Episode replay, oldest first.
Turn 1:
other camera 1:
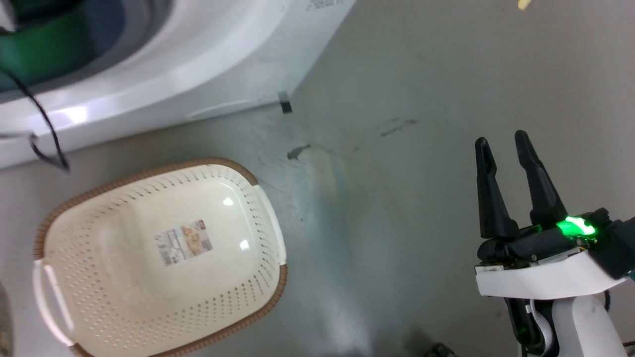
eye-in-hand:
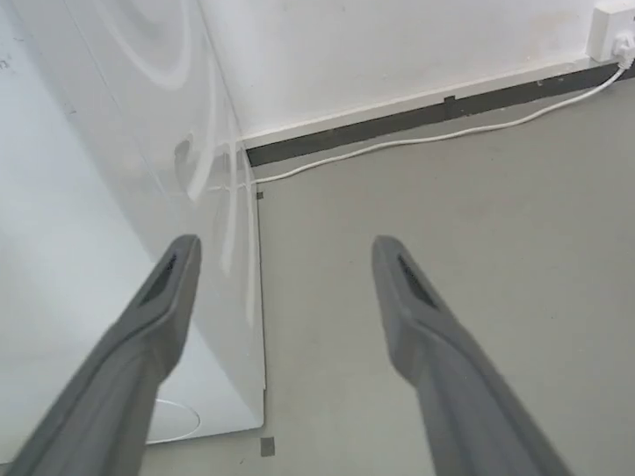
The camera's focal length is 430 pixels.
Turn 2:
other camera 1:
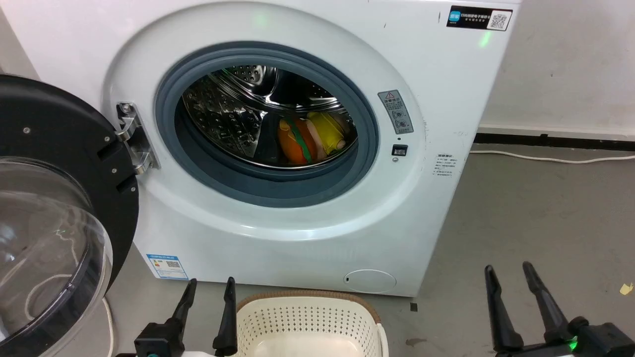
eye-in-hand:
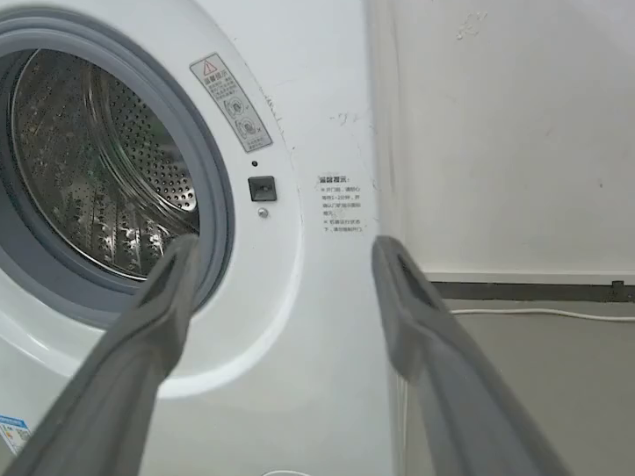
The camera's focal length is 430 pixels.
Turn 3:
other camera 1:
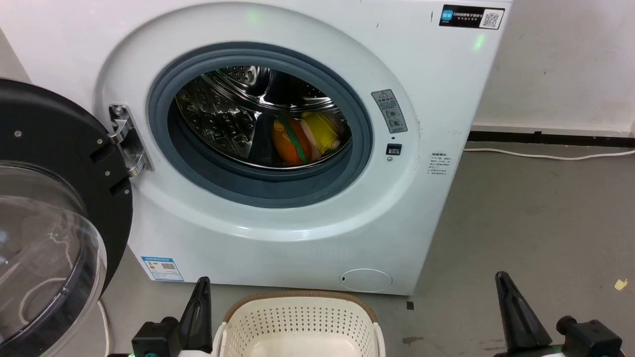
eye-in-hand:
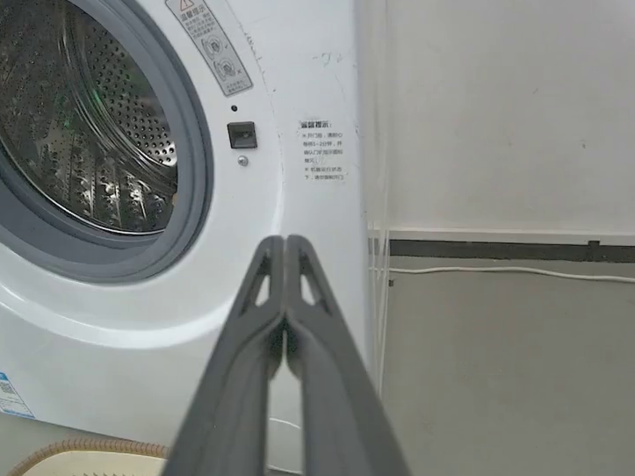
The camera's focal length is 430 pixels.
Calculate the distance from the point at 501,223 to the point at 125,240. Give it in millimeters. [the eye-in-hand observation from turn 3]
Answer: Approximately 720mm
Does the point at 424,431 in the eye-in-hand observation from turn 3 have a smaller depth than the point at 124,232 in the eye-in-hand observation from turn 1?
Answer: No
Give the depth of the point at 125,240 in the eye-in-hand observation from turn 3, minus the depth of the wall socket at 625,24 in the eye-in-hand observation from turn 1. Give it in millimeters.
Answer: -237mm
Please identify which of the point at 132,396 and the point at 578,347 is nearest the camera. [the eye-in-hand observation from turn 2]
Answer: The point at 132,396
